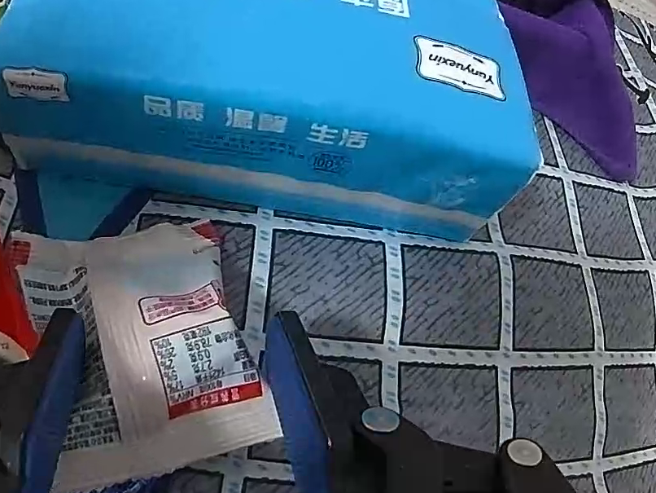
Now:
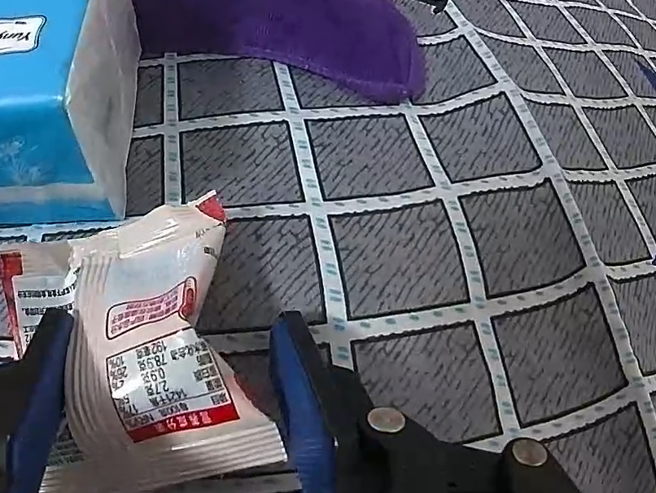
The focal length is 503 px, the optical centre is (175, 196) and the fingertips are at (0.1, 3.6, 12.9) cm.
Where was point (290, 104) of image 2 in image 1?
[561, 163]
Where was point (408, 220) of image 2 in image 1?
[631, 282]
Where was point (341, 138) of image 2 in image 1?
[593, 203]
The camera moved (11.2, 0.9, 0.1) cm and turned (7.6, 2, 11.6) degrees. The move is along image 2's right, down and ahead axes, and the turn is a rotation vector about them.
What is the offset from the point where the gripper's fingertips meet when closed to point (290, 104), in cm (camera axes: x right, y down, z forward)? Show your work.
Match in image 1: (561, 163)
Lens distortion: too large to triangulate
Depth by eye ≈ 17.1 cm
Right of the camera = (x - centre x) · depth / focal length = (290 - 175) · 17.1 / 503 = 3.9 cm
Down from the camera = (y - centre y) · depth / focal length = (104 - 196) · 17.1 / 503 = -3.1 cm
From the fingertips = (right, down, depth) - fingertips = (3.9, -3.1, 17.1) - (0.1, 3.6, 12.9) = (3.8, -6.7, 4.2) cm
Is that point where the fingertips would close? no
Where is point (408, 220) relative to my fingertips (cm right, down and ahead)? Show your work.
Match in image 1: (631, 282)
Lens distortion: too large to triangulate
Depth by eye ≈ 13.6 cm
Right of the camera ≈ 6.8 cm
Down from the camera ≈ 0.7 cm
From the fingertips = (right, down, depth) - fingertips = (6.8, 0.7, 13.6) - (0.1, 3.6, 12.9) = (6.7, -2.9, 0.7) cm
Is that point where the fingertips would close? no
